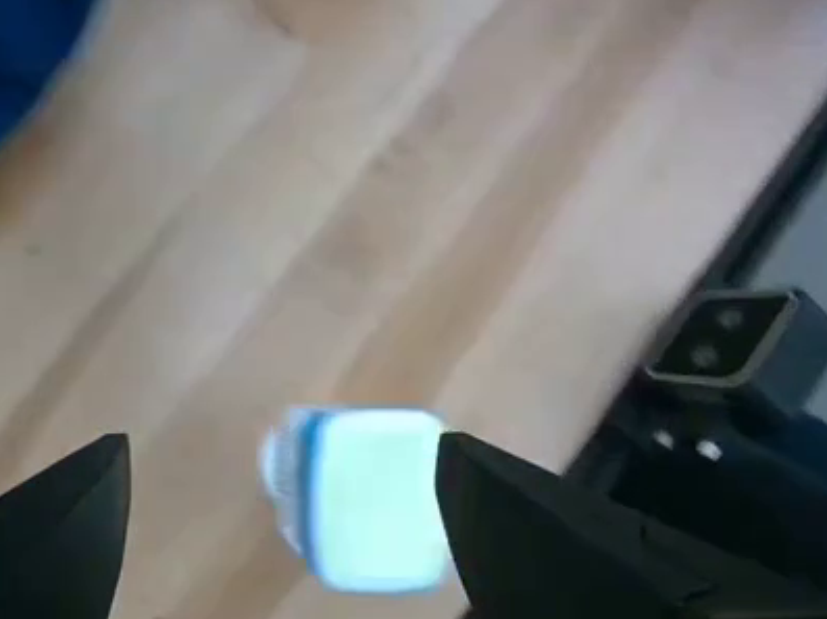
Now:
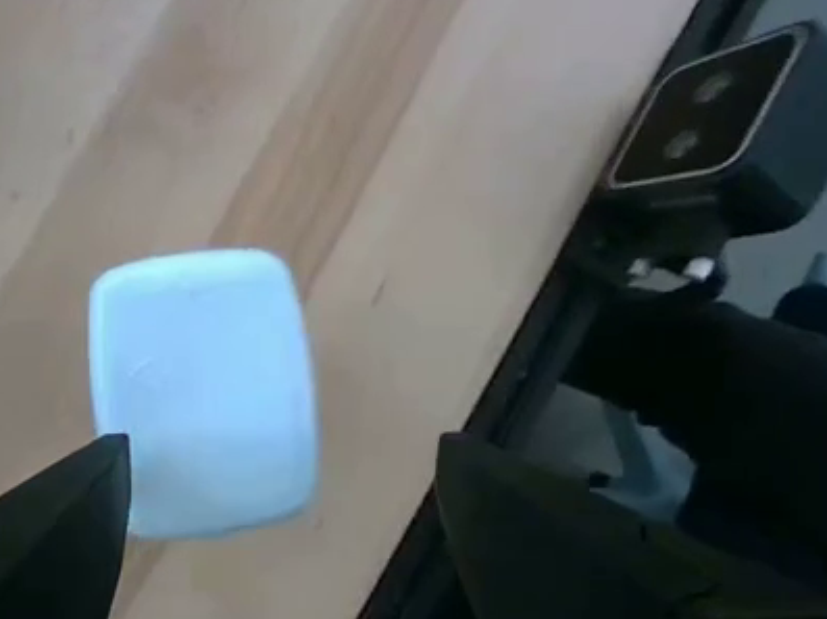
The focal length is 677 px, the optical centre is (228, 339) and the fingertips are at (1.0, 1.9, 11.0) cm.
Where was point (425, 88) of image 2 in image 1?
[518, 281]
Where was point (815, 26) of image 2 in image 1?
[804, 293]
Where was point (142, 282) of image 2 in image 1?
[349, 432]
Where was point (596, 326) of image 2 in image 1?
[625, 477]
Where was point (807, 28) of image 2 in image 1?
[798, 294]
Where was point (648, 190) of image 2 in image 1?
[675, 385]
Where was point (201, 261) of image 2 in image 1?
[380, 420]
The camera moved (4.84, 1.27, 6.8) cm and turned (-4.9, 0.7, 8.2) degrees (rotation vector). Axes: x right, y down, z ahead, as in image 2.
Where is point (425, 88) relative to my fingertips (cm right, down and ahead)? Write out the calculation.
In image 1: (518, 281)
Lens distortion: small
With the camera's turn undone = (518, 281) rotated by (4.9, -0.7, -8.2) degrees = (497, 182)
Shift in y = 182 - 88 = 94 px
Pixels from centre = 182 - 339 = -157 px
Depth = (focal length × move down - pixels from centre × move ahead) / shift = (677 × 1.27 - (-157) × 6.8) / 94 = (859.79 - (-1067.6)) / 94 = 1927.39 / 94 = 20.5 cm
Right of the camera = (x - centre x) × depth / focal length = (425 - 228) × 20.5 / 677 = 6.0 cm
Down from the camera = (y - centre y) × depth / focal length = (88 - 339) × 20.5 / 677 = -7.6 cm
Offset = (right, down, depth) - fingertips = (6.0, -7.6, 20.5) - (1.0, 1.9, 11.0) = (5.0, -9.5, 9.5) cm
Is that point where the fingertips would close? no
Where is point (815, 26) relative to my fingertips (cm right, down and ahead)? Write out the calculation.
In image 1: (804, 293)
Lens distortion: small
With the camera's turn undone = (804, 293) rotated by (4.9, -0.7, -8.2) degrees = (782, 153)
Shift in y = 153 - 26 = 127 px
Pixels from centre = 153 - 339 = -186 px
Depth = (focal length × move down - pixels from centre × move ahead) / shift = (677 × 1.27 - (-186) × 6.8) / 127 = (859.79 - (-1264.8)) / 127 = 2124.59 / 127 = 16.7 cm
Right of the camera ≈ 14.7 cm
Down from the camera ≈ -7.8 cm
Offset = (right, down, depth) - fingertips = (14.7, -7.8, 16.7) - (1.0, 1.9, 11.0) = (13.7, -9.7, 5.7) cm
Is that point where the fingertips would close? no
